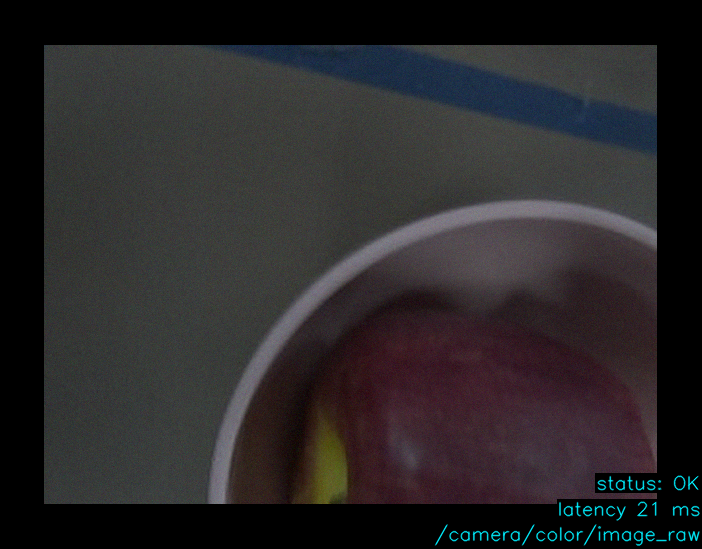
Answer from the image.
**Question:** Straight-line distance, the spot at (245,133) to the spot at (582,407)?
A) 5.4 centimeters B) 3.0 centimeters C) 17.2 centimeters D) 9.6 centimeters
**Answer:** D) 9.6 centimeters

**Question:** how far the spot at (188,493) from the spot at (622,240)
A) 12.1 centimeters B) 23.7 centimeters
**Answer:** A) 12.1 centimeters

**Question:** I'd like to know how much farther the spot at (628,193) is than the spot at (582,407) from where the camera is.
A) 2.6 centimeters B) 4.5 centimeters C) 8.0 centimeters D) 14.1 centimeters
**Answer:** B) 4.5 centimeters

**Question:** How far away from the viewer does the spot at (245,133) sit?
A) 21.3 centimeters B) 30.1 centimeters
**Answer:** A) 21.3 centimeters

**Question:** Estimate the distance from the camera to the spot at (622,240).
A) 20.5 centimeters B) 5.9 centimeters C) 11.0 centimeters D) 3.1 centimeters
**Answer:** A) 20.5 centimeters

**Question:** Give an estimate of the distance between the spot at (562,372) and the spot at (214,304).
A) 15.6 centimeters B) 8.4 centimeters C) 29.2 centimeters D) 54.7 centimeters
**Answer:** B) 8.4 centimeters

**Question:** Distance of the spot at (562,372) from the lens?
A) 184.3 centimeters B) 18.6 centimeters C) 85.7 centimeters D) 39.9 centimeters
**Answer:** B) 18.6 centimeters

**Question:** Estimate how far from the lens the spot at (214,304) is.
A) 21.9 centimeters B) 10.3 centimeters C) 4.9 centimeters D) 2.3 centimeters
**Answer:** A) 21.9 centimeters

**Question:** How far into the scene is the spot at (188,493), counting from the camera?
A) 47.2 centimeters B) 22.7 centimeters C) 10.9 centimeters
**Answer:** B) 22.7 centimeters

